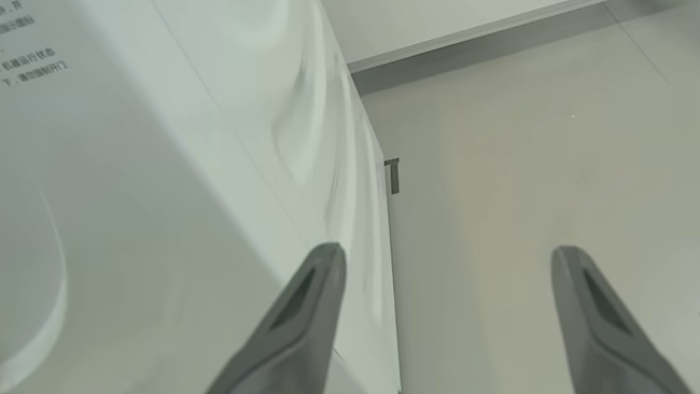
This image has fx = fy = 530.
Estimate how far the spot at 526,178 lies from the spot at 18,99 in the physical scene. In cm, please.
Answer: 55.9 cm
depth of the spot at 7,85
In cm, please.
Answer: 22.3 cm
Farther one, the spot at 18,99 or the spot at 548,337?
Answer: the spot at 548,337
